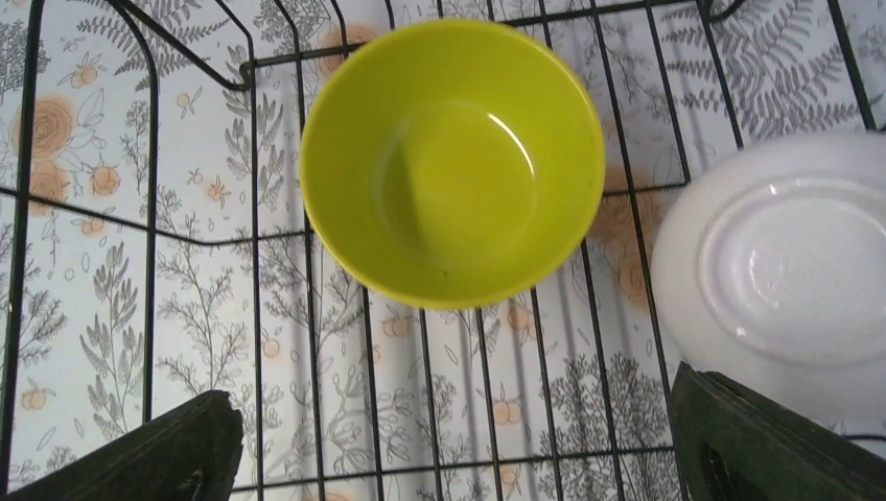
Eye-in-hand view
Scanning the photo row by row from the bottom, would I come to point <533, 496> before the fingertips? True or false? True.
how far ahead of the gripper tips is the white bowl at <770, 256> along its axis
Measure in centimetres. Still 7.5 centimetres.
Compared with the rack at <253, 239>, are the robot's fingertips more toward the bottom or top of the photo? The robot's fingertips are nearer the bottom of the photo than the rack at <253, 239>.
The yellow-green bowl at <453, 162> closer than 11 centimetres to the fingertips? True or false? False.
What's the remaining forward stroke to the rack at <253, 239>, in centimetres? About 14.1 centimetres, forward only.
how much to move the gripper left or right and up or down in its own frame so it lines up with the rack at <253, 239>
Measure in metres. It's 0.106 metres to the left and 0.022 metres down in the gripper's frame.
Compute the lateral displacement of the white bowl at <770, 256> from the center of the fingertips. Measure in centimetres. Close to 11.3 centimetres to the right.
